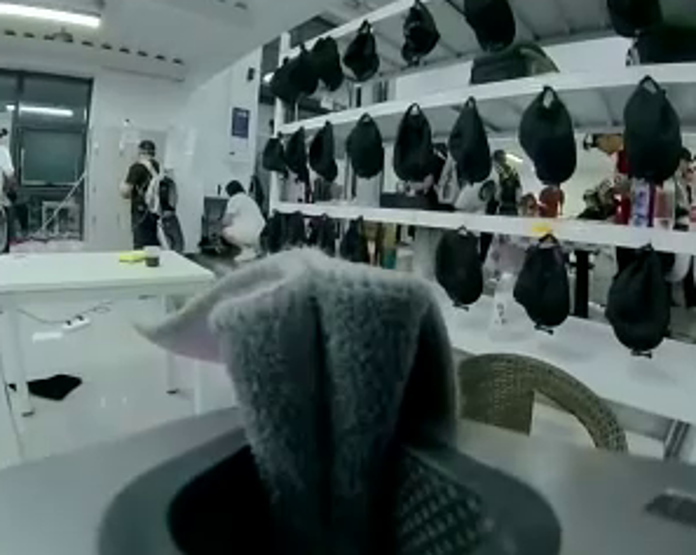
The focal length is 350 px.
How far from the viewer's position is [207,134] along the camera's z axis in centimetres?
436.1

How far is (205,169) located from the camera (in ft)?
14.485

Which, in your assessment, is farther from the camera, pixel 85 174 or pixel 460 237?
pixel 85 174

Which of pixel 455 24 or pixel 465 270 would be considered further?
pixel 455 24

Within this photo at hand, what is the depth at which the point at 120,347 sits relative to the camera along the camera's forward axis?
6.914ft

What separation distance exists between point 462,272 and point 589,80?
2.192ft

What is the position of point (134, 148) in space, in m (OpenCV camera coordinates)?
(-2.566, -1.512, 3.591)

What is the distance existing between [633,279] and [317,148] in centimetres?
125.5

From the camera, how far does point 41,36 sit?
2580mm

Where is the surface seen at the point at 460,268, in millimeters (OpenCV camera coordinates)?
(347, -25, 1075)

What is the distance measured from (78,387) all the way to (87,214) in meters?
2.903

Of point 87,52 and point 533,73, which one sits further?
point 87,52

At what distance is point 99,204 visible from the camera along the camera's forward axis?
3.554 metres

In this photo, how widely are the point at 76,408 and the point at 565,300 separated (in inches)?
81.01

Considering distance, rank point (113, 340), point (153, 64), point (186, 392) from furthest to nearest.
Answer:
1. point (153, 64)
2. point (113, 340)
3. point (186, 392)

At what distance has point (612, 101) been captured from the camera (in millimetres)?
893

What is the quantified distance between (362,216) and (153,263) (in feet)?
2.813

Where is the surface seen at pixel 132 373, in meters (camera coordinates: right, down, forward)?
(-1.240, 0.596, 1.835)

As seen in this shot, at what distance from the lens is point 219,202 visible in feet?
14.303

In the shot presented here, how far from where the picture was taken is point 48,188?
11.267ft

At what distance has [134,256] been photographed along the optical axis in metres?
1.301

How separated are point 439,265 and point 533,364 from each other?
0.403 m

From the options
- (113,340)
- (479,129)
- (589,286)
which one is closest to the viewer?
(479,129)
